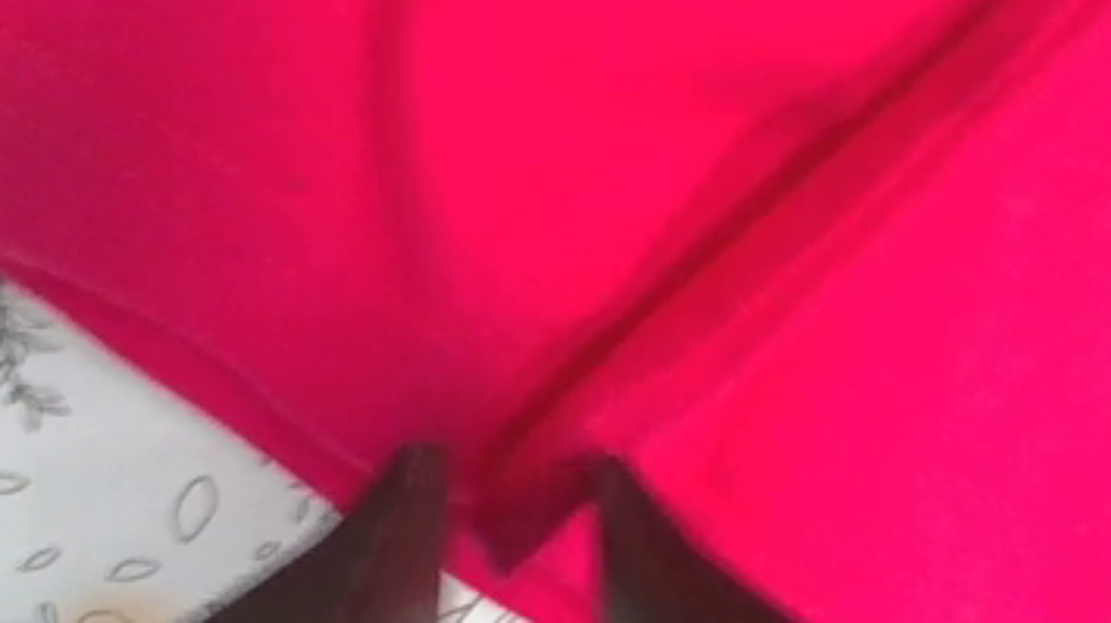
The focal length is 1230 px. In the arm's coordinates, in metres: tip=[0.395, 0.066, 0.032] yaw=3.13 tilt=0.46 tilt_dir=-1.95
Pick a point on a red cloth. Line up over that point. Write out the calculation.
Red cloth: pixel (877, 51)
Going straight down, the gripper lands at: (496, 426)
Error right in the picture: about 0.047 m
Error up in the picture: about 0.047 m
Picture right, in the arm's axes = (cos(yaw), sin(yaw)) = (cos(3.13), sin(3.13)) = (-1.000, 0.012)
Picture up, in the arm's axes = (-sin(yaw), cos(yaw)) = (-0.012, -1.000)
Move = error right * picture right + error up * picture up = 0.047 * (-1.000, 0.012) + 0.047 * (-0.012, -1.000) = (-0.048, -0.046) m
Goal = tip + move = (0.395, 0.066) + (-0.048, -0.046) = (0.347, 0.020) m
Length of the move = sqrt((-0.048)^2 + (-0.046)^2) = 0.066 m
Already lined up (within 0.02 m)? 0.066 >= 0.02, so no
